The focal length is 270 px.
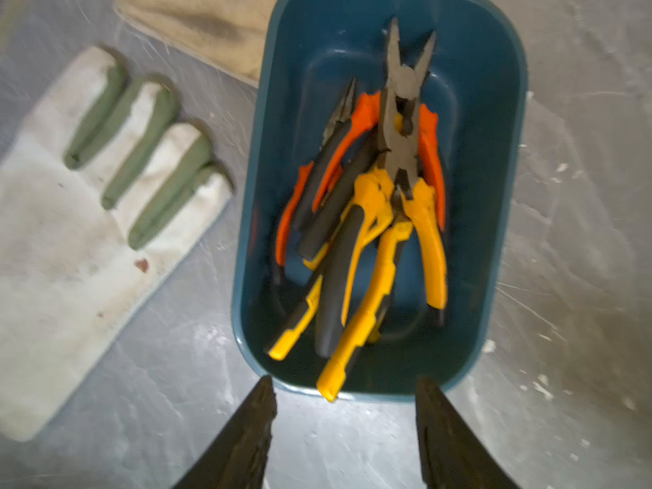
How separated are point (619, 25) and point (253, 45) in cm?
32.8

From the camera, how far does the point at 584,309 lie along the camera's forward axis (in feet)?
0.822

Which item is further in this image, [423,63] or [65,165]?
[65,165]

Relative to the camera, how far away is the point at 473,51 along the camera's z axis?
0.183 m

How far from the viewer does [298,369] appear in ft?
0.593

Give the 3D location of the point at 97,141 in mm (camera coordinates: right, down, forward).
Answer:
(-167, -71, 208)

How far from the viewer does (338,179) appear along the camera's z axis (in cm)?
17.9

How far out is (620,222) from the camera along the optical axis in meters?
0.245

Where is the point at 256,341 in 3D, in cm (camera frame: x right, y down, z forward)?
(-4.4, 5.8, 17.9)

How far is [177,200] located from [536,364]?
344mm

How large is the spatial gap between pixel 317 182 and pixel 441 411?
0.136 metres

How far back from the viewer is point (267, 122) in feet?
0.534

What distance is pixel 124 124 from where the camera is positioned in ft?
0.683

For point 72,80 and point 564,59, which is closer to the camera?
point 72,80

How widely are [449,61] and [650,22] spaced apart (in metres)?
0.217

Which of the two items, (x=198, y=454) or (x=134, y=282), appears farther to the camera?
(x=198, y=454)

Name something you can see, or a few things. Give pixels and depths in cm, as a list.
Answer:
- white work glove [53,236]: 21.1 cm

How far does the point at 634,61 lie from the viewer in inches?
9.15
